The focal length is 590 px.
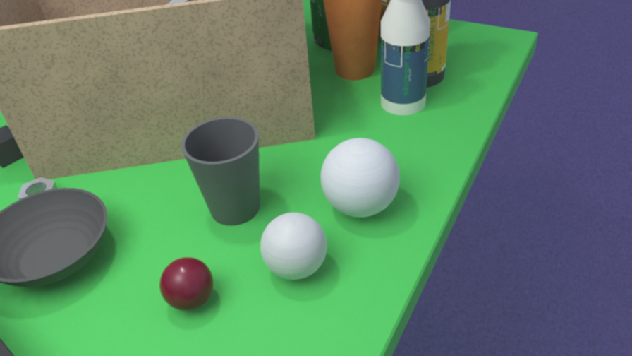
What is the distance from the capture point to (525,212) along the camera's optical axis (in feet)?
4.639

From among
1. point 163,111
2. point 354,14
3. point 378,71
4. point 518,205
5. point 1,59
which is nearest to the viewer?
point 1,59

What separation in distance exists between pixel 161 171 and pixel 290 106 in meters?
0.153

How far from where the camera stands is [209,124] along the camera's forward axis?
21.26 inches

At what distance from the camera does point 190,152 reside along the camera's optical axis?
1.733ft

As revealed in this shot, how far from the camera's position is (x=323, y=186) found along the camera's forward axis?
0.527m

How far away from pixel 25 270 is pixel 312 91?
371mm

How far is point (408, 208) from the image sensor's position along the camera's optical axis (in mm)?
554

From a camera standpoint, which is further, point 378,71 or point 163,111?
point 378,71

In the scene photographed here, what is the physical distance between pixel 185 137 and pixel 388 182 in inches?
7.22

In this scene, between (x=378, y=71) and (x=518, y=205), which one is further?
(x=518, y=205)

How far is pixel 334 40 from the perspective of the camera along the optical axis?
70.3cm

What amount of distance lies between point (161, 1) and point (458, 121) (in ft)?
1.259

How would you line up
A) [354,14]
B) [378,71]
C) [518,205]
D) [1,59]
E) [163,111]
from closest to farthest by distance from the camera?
1. [1,59]
2. [163,111]
3. [354,14]
4. [378,71]
5. [518,205]

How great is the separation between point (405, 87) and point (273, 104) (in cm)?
14.8

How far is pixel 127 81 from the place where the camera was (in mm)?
567

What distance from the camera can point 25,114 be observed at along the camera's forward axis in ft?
1.878

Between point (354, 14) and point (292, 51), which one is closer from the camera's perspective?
point (292, 51)

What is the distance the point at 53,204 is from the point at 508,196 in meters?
1.157

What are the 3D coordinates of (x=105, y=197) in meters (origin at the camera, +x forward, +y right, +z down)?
(0.597, -0.213, 0.020)

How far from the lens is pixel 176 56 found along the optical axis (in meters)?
0.558

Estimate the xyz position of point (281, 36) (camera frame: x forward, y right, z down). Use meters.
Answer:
(0.561, -0.033, -0.135)

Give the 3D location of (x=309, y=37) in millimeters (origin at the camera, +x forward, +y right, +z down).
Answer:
(824, -9, -196)
